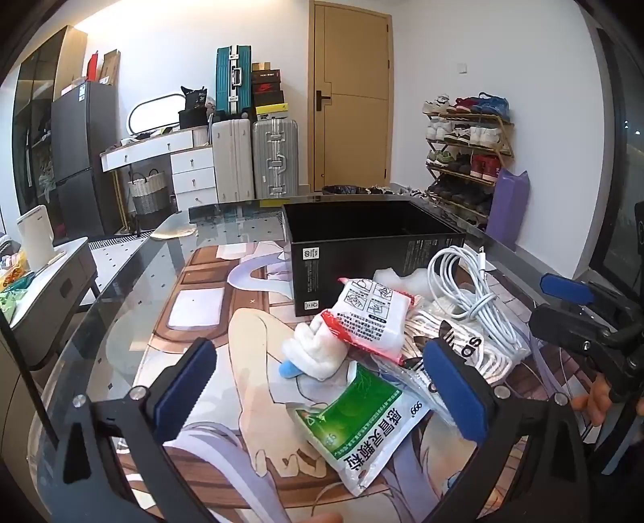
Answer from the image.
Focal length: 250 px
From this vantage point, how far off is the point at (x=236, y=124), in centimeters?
150.9
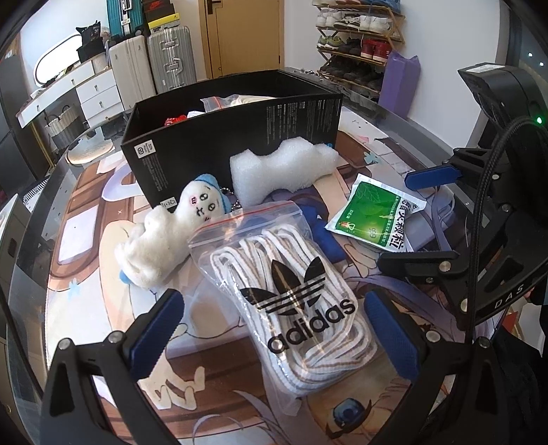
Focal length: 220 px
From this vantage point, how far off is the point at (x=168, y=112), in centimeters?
19.5
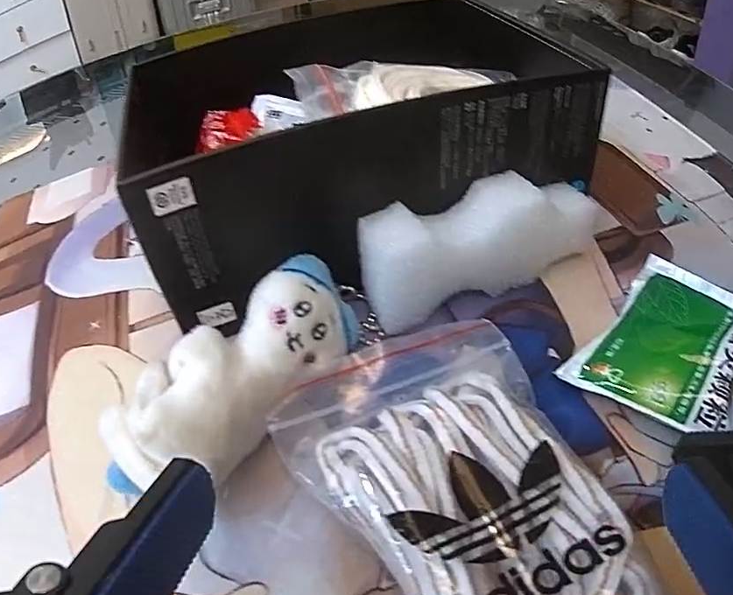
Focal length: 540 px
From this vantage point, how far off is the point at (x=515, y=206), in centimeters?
17.6
